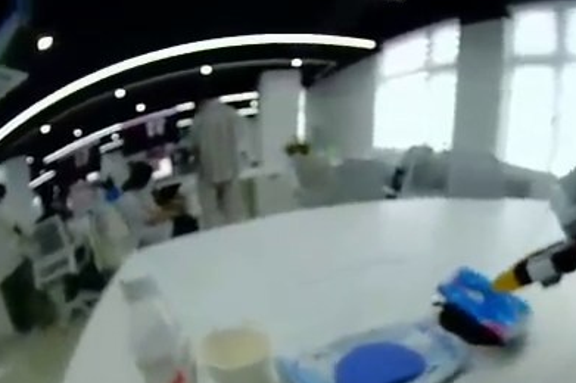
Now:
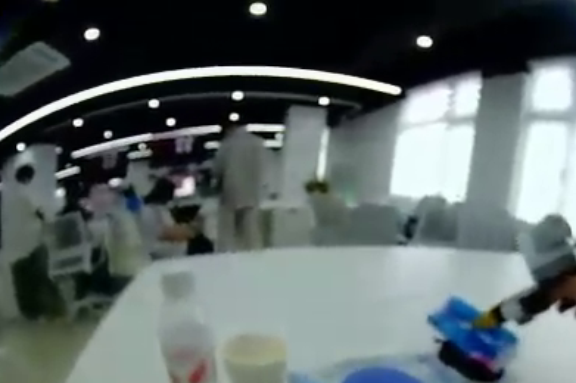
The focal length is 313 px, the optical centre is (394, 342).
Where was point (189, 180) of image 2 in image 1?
[165, 161]
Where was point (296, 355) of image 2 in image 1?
[283, 341]
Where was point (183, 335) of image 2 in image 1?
[155, 345]
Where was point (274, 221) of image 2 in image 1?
[257, 189]
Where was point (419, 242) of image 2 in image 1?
[408, 193]
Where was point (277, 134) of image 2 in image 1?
[252, 102]
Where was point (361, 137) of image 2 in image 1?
[339, 94]
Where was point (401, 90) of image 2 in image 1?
[376, 43]
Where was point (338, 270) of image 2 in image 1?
[324, 233]
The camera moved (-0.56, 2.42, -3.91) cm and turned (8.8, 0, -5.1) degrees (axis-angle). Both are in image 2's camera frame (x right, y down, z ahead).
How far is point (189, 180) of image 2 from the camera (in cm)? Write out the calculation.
Match in image 1: (165, 161)
Lens distortion: too large to triangulate
Depth by eye ≈ 234.2 cm
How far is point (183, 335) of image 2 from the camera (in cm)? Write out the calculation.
Match in image 1: (155, 345)
Lens distortion: too large to triangulate
Depth by eye ≈ 24.1 cm
